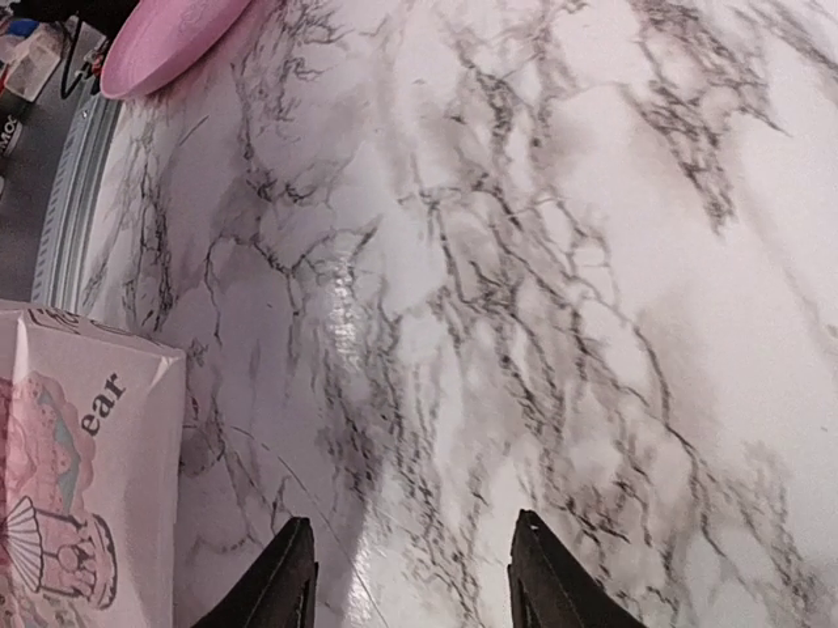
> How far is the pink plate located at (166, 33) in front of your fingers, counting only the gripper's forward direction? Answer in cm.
33.0 cm more.
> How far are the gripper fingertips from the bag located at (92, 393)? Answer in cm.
Close to 10.1 cm.
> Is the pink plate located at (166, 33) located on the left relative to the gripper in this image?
Yep.
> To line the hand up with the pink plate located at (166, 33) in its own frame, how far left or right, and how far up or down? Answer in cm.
It's 21.6 cm left and 17.5 cm up.
